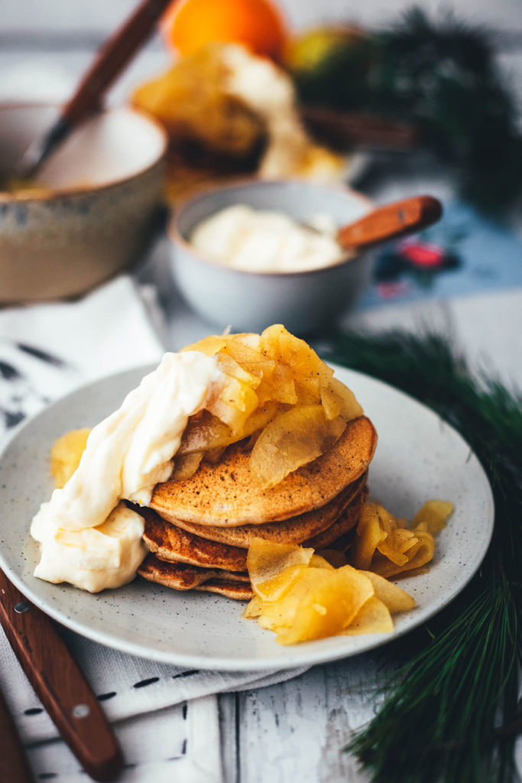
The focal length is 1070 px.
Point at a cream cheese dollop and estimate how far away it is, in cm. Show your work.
Pixel: (120, 475)
Opposite edges: (59, 581), (195, 351)
Apparent size = √((195 − 59)² + (581 − 351)²) = 267 px
Actual size ≈ 11.0 cm
Distance = focal length × actual size / apparent size = 1070 × 11.0 / 267 = 44.1 cm
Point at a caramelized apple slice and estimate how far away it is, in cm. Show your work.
Pixel: (325, 602)
Opposite edges: (279, 642), (361, 573)
Apparent size = √((361 − 279)² + (642 − 573)²) = 107 px
Actual size ≈ 4.1 cm
Distance = focal length × actual size / apparent size = 1070 × 4.1 / 107 = 41.0 cm
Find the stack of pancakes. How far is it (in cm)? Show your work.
Pixel: (248, 512)
Opposite edges: (139, 568), (367, 469)
Apparent size = √((367 − 139)² + (568 − 469)²) = 249 px
Actual size ≈ 10.3 cm
Distance = focal length × actual size / apparent size = 1070 × 10.3 / 249 = 44.3 cm
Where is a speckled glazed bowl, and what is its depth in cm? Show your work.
Pixel: (270, 288)
Opposite edges: (173, 266), (372, 257)
Apparent size = √((372 − 173)² + (266 − 257)²) = 199 px
Actual size ≈ 11.9 cm
Distance = focal length × actual size / apparent size = 1070 × 11.9 / 199 = 64.0 cm
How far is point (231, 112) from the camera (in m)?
0.80
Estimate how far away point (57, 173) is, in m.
0.77
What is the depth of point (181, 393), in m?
0.44
